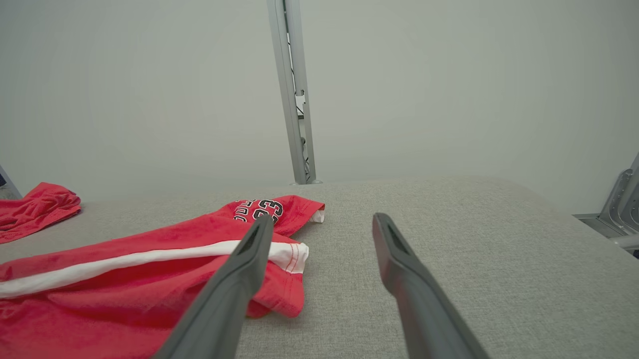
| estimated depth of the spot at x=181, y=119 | 67.7 centimetres. |
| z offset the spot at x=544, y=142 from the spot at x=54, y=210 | 26.0 centimetres. |
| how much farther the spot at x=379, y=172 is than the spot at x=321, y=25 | 15.9 centimetres. |
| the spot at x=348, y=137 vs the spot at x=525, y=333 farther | The spot at x=348, y=137. |
